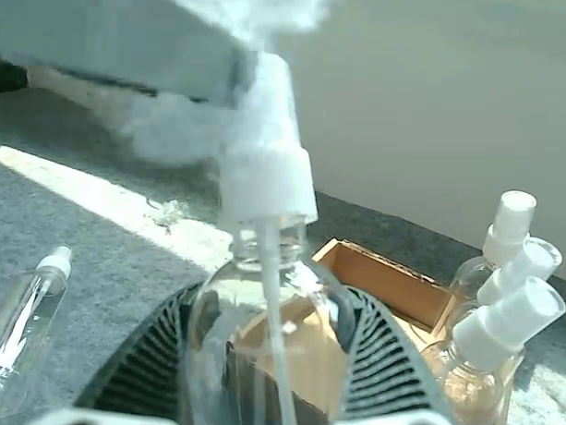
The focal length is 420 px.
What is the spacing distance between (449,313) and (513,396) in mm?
81

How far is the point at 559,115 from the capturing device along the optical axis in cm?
37.2

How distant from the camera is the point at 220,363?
0.098 m

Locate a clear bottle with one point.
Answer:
[260, 338]

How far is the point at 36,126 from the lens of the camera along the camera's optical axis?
22.40 inches

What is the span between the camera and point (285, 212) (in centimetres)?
9.5

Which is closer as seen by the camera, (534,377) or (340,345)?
(340,345)

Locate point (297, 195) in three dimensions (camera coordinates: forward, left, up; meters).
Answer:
(0.096, -0.003, 0.004)

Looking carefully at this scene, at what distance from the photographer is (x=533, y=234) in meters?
0.430

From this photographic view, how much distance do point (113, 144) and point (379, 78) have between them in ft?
1.149

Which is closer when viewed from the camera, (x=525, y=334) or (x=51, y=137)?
(x=525, y=334)

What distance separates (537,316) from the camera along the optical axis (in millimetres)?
159

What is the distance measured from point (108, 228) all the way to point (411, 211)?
1.068 ft

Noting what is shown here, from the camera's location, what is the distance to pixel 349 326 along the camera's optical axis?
0.337ft

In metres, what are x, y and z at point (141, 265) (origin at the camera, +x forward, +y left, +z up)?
(0.358, 0.121, -0.045)

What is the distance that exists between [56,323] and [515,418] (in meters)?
0.321

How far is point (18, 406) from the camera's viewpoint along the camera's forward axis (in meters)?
0.238

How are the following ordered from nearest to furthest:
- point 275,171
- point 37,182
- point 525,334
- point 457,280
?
point 275,171 < point 525,334 < point 457,280 < point 37,182
